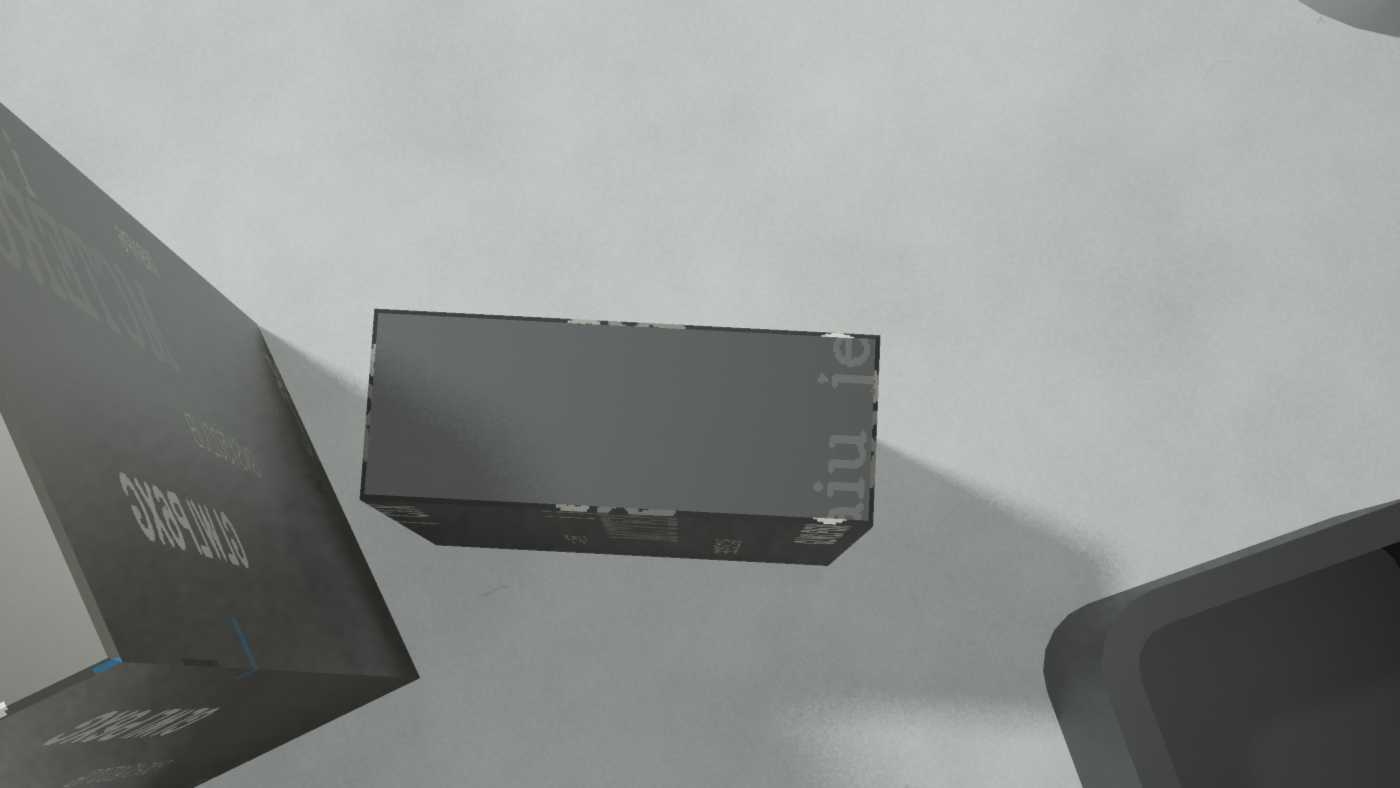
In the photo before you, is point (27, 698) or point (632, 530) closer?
point (27, 698)

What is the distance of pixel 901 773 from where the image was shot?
377 millimetres

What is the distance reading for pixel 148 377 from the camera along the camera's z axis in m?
0.252

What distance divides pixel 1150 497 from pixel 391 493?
0.162m

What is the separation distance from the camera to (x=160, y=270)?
0.301 m

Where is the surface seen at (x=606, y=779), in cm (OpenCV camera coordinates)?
(-1.8, 7.3, 37.6)

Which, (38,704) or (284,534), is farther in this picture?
(284,534)

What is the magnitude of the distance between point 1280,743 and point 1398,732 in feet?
0.073

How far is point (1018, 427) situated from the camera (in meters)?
0.387

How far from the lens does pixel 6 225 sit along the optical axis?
0.213 m

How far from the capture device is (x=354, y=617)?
330 mm

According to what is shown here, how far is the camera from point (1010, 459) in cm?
38.6

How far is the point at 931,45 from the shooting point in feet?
1.305

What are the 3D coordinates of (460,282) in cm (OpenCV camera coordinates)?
(-4.7, -2.2, 39.0)

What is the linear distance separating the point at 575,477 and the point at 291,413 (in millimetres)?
102

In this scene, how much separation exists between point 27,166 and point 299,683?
0.080 metres

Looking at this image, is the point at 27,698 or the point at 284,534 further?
the point at 284,534
